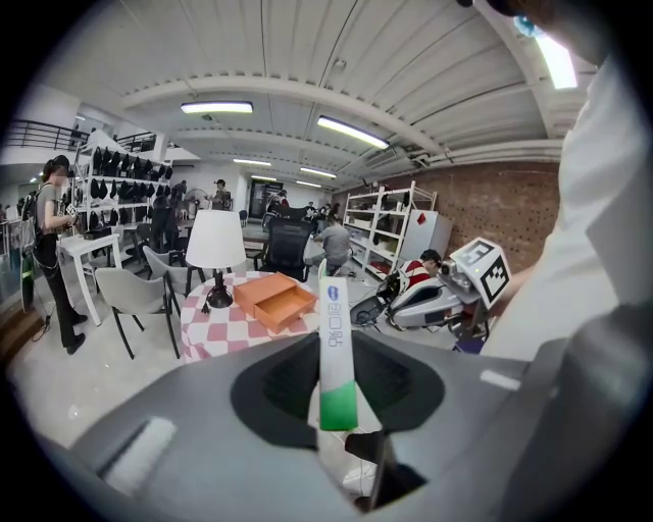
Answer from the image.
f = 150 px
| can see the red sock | no |
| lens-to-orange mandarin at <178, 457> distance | not in frame |
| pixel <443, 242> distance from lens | 2.16 m |
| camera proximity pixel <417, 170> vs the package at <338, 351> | the package at <338, 351> |
